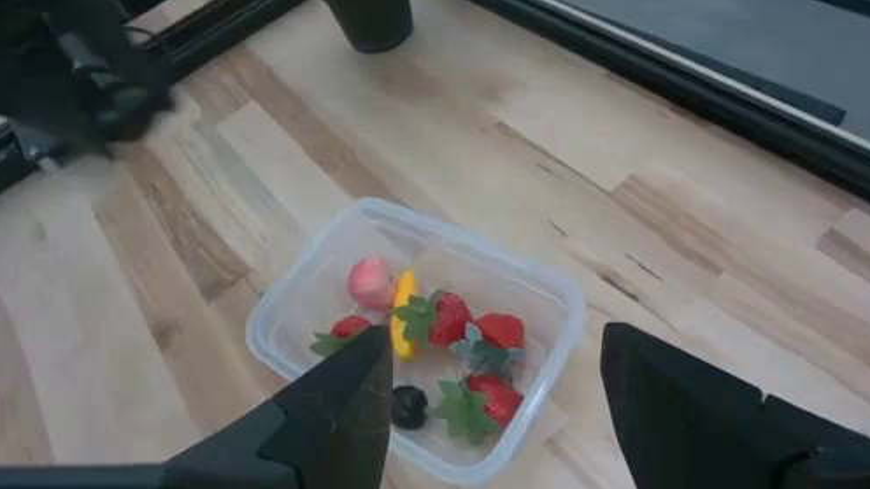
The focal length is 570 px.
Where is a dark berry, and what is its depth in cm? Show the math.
Position in the image: (409, 405)
Edge pixels: (409, 386), (409, 430)
Size in the image = 430 - 386 = 44 px
Physical size ≈ 2.4 cm
Distance from the camera = focal length * physical size / size in the image = 570 * 2.4 / 44 = 31.1 cm
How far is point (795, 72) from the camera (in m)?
1.626
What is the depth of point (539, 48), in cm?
50.0
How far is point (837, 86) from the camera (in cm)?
156.7
